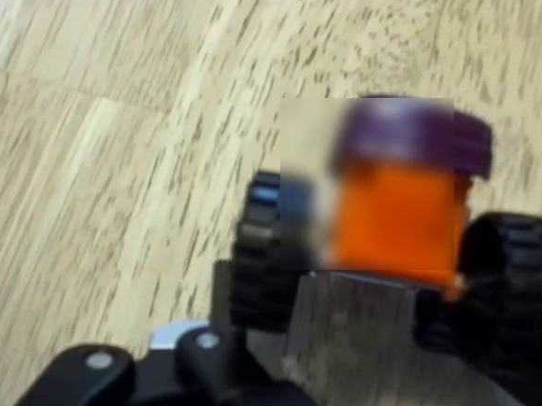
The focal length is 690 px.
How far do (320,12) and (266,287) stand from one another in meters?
0.11

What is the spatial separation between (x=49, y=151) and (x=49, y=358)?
5.9cm

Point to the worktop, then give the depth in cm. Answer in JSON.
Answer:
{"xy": [51, 207], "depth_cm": 18.9}

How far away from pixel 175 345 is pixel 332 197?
1.60 inches

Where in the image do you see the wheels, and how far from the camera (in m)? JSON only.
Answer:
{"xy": [261, 262], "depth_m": 0.115}

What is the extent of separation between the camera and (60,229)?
186mm

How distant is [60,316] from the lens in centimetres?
17.8

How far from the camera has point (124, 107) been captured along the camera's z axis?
7.71 inches

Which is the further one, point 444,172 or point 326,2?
point 326,2

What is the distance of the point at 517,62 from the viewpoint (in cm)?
18.4

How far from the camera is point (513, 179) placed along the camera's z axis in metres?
0.17

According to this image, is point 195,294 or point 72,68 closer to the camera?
point 195,294

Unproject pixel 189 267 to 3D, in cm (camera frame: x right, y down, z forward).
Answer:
(-2.2, 1.7, 17.8)

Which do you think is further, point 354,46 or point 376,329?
point 354,46

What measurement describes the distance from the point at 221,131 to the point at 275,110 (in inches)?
0.62

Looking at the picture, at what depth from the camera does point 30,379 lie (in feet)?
0.57

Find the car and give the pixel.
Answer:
(406, 224)

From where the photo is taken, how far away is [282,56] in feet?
0.64

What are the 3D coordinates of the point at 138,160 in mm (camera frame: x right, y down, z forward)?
(-37, -12, 190)

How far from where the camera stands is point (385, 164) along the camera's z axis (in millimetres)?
120
